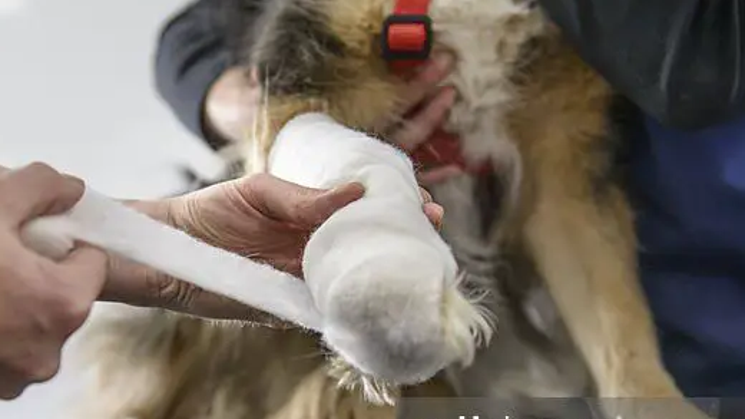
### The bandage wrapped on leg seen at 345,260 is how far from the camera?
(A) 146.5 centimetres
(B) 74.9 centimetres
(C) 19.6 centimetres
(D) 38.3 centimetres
B

